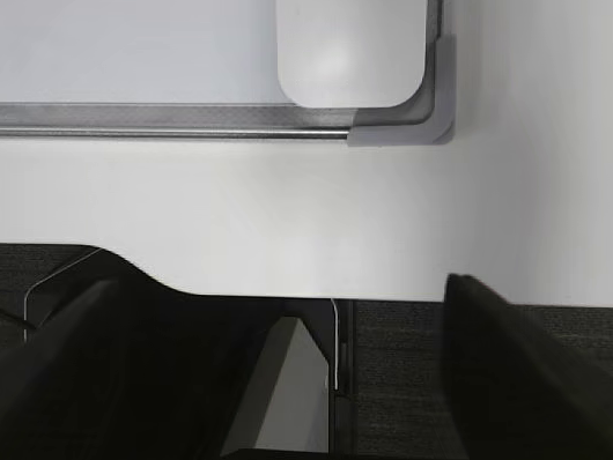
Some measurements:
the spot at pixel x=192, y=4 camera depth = 24.3cm
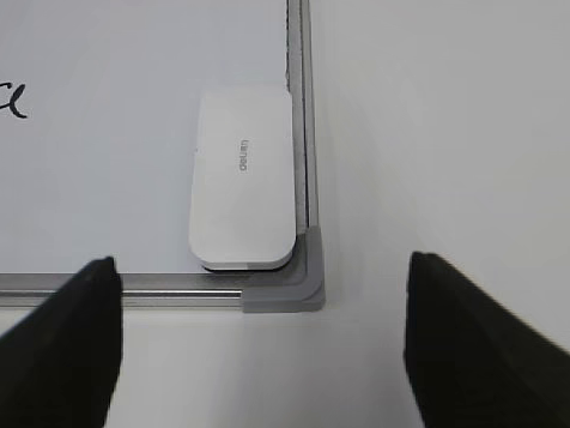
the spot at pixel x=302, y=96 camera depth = 39.8cm
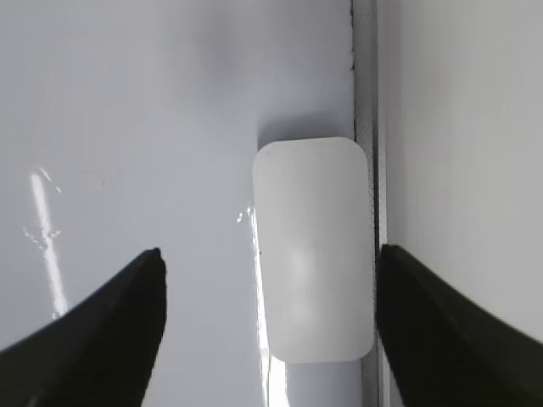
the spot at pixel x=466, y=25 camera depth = 19.8cm
